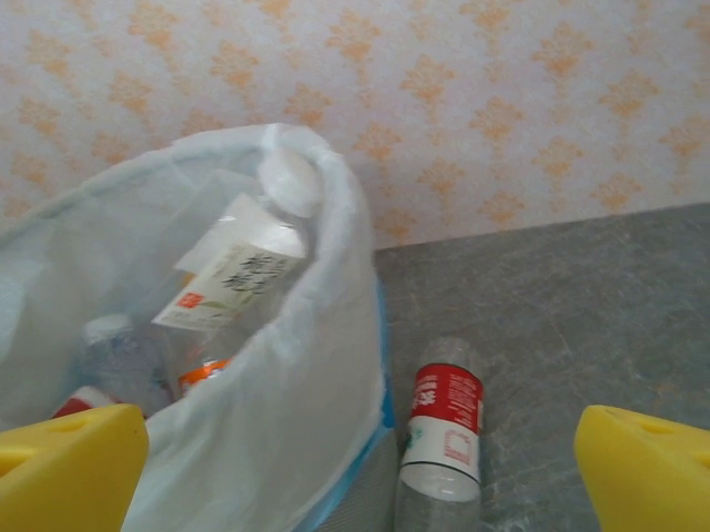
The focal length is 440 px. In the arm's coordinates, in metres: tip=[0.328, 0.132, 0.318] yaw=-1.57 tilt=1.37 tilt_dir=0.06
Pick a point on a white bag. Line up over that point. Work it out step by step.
White bag: at (252, 449)
Where the gripper would land: below the picture
Error right in the picture ≈ -0.055 m
Error up in the picture ≈ 0.028 m
Picture right, in the arm's axes = (cos(yaw), sin(yaw)) = (cos(-1.57), sin(-1.57)) = (0.001, -1.000)
Picture up, in the arm's axes = (-sin(yaw), cos(yaw)) = (1.000, 0.001)
Move = error right × picture right + error up × picture up = -0.055 × (0.001, -1.000) + 0.028 × (1.000, 0.001) = (0.028, 0.055) m
New position = tip + move = (0.328, 0.132) + (0.028, 0.055) = (0.356, 0.187) m
Length of the move = √(0.028² + 0.055²) = 0.062 m
Lined up before the move (within 0.02 m)? 0.062 ≥ 0.02, so no
